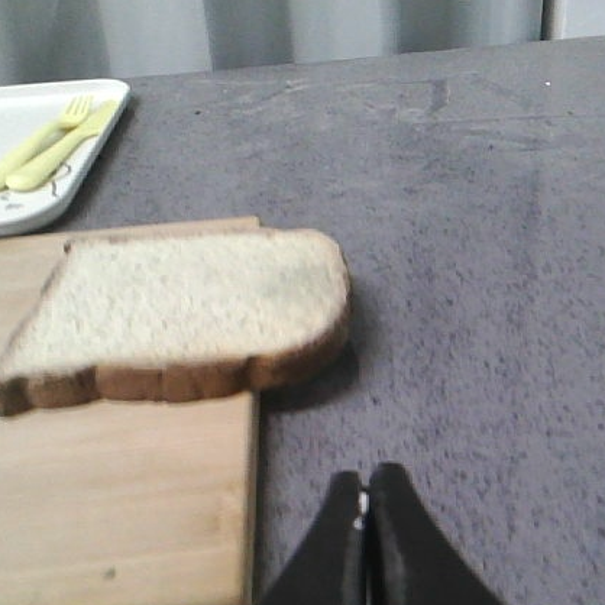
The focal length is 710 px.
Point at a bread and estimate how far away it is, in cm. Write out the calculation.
Location: (210, 314)
Endpoints: (16, 328), (348, 303)
Size in pixels = √((348 − 16)² + (328 − 303)²) = 333 px
Physical size ≈ 13.9 cm
Distance from the camera = focal length × physical size / size in pixels = 710 × 13.9 / 333 = 29.6 cm
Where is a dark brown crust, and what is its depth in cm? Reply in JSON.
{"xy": [181, 381], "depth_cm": 27.4}
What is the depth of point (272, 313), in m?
0.297
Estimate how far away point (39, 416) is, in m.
0.279
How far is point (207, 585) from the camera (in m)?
0.214
